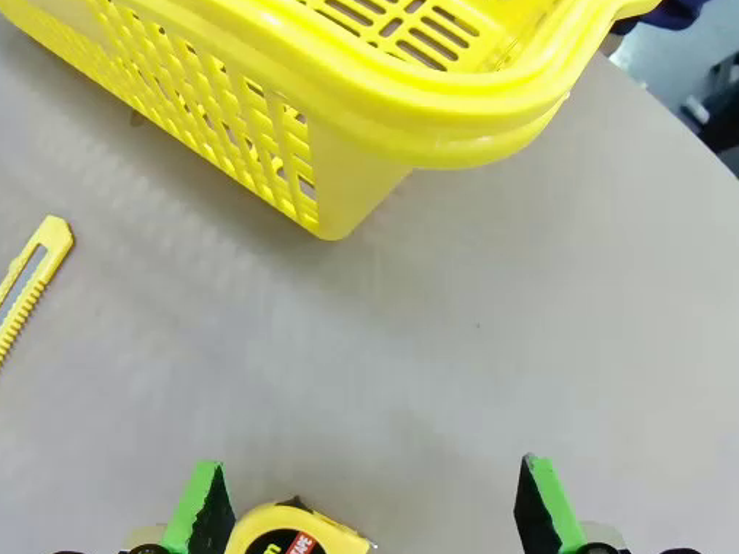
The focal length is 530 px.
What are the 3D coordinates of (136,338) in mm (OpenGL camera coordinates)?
(-114, -29, -242)

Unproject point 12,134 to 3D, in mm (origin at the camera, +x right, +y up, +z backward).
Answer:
(-211, 87, -257)

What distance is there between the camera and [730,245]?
30.8cm

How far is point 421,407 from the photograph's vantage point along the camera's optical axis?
0.253 m

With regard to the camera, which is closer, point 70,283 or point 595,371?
point 70,283

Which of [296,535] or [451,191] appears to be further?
[451,191]

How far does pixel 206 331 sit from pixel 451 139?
0.197 meters

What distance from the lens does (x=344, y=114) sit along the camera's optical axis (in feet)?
0.264

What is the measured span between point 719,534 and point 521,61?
0.333m

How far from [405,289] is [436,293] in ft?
0.052

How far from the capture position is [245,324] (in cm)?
25.1

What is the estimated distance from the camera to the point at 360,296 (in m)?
0.263

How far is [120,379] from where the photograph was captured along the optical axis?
23.6 cm

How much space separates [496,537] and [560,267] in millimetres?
149

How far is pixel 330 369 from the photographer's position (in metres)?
0.252

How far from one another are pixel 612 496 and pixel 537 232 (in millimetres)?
154

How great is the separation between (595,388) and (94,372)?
26.2 centimetres

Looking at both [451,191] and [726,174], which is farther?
[726,174]

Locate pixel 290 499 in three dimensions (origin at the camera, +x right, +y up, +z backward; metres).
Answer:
(-0.037, -0.104, -0.234)

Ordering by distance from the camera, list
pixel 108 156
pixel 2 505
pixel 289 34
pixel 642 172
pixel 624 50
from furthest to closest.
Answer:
1. pixel 624 50
2. pixel 642 172
3. pixel 108 156
4. pixel 2 505
5. pixel 289 34

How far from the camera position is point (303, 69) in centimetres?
7.6

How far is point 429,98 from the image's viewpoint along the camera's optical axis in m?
0.071

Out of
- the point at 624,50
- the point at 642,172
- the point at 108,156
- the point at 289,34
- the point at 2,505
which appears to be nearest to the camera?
the point at 289,34
